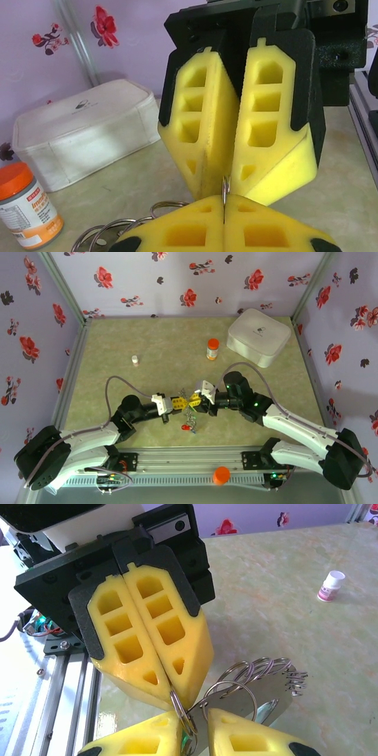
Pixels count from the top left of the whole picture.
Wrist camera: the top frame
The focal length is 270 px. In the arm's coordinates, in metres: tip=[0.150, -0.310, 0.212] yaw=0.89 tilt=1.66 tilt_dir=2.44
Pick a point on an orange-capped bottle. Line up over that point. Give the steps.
Orange-capped bottle: pixel (24, 208)
Going straight down, the gripper lands at: (224, 192)
Gap right in the image: about -0.280 m
Gap up in the image: about 0.174 m, after correcting for the viewing angle (in raw pixels, the point is below the landing spot)
Image right, in the arm's axes = (cos(yaw), sin(yaw)) = (cos(0.89), sin(0.89)) = (0.629, 0.777)
Image up, in the arm's axes = (-sin(yaw), cos(yaw)) = (-0.777, 0.629)
Move = gap right * image right + gap up * image up = -0.280 * (0.629, 0.777) + 0.174 * (-0.777, 0.629) = (-0.311, -0.108) m
New position = tip + move = (0.150, -0.310) + (-0.311, -0.108) = (-0.161, -0.418) m
Length of the move = sqrt((-0.311)^2 + (-0.108)^2) = 0.329 m
Lined up before moving (within 0.02 m)? 0.329 >= 0.02, so no
